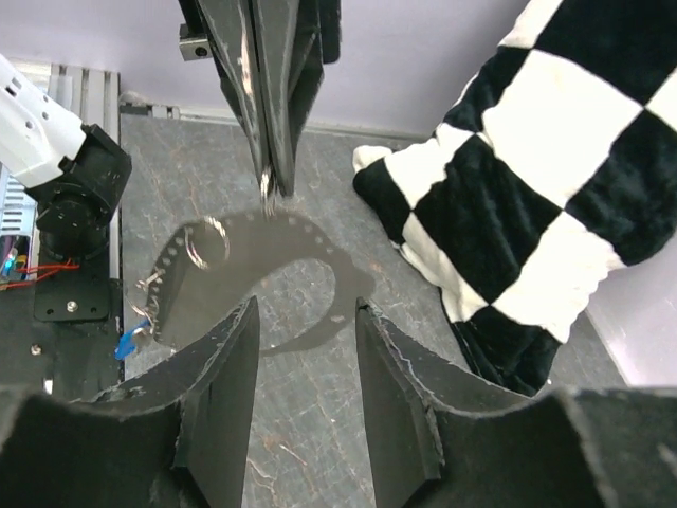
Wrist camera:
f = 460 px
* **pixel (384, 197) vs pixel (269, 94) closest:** pixel (269, 94)
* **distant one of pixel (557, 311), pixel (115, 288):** pixel (557, 311)
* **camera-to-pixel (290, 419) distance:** 48.5 cm
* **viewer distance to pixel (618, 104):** 53.3 cm
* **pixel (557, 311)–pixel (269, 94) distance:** 53.8 cm
